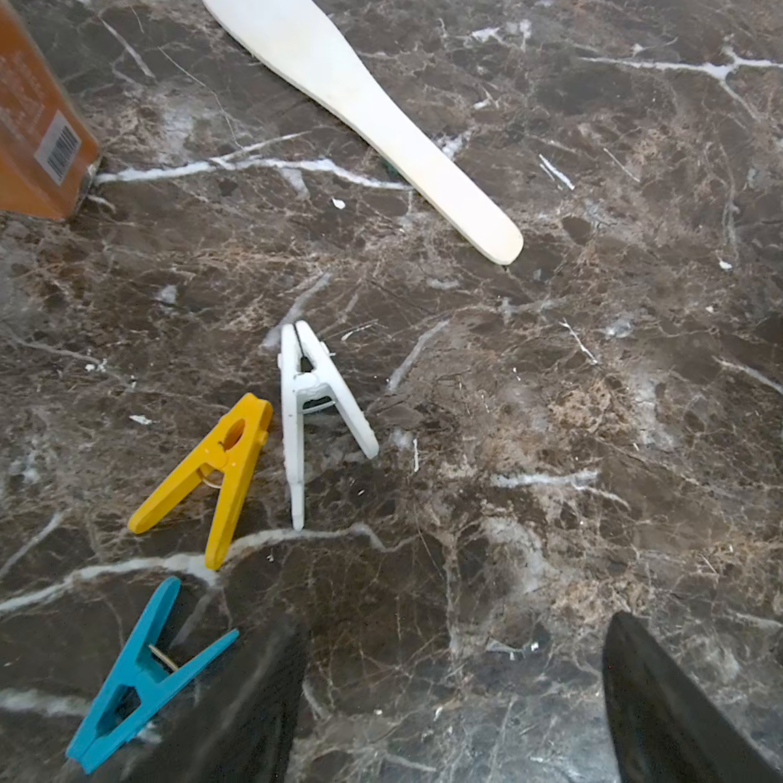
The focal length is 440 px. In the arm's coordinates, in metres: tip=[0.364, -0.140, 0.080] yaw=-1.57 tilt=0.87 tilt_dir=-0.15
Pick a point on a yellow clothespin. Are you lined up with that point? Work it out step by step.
Yellow clothespin: pixel (228, 449)
Where the gripper would land if it went straight down: (417, 615)
Offset right in the image ~ -0.070 m
Offset up in the image ~ 0.051 m
Image right, in the arm's axes = (cos(yaw), sin(yaw)) = (cos(-1.57), sin(-1.57)) = (0.001, -1.000)
Image up, in the arm's axes = (-sin(yaw), cos(yaw)) = (1.000, 0.001)
Move = offset right * image right + offset up * image up = -0.070 * (0.001, -1.000) + 0.051 * (1.000, 0.001) = (0.051, 0.070) m
Target = tip + move = (0.364, -0.140) + (0.051, 0.070) = (0.415, -0.070) m
Length of the move = sqrt(0.051**2 + 0.070**2) = 0.087 m
Lined up (within 0.02 m)? 0.087 >= 0.02, so no
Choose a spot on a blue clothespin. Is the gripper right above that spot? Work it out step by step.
Blue clothespin: pixel (102, 735)
Where the gripper would land if it went straight down: (417, 615)
Offset right in the image ~ -0.093 m
Offset up in the image ~ -0.028 m
Image right, in the arm's axes = (cos(yaw), sin(yaw)) = (cos(-1.57), sin(-1.57)) = (0.001, -1.000)
Image up, in the arm's axes = (-sin(yaw), cos(yaw)) = (1.000, 0.001)
Move = offset right * image right + offset up * image up = -0.093 * (0.001, -1.000) + (-0.028) * (1.000, 0.001) = (-0.028, 0.093) m
Target = tip + move = (0.364, -0.140) + (-0.028, 0.093) = (0.336, -0.047) m
Length of the move = sqrt((-0.028)**2 + 0.093**2) = 0.097 m
Lined up (within 0.02 m)? 0.097 >= 0.02, so no
